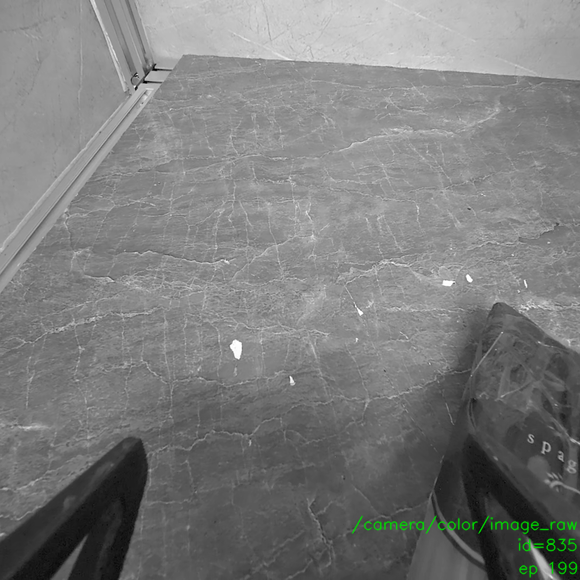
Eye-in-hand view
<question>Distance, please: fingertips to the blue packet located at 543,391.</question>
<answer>105 mm</answer>
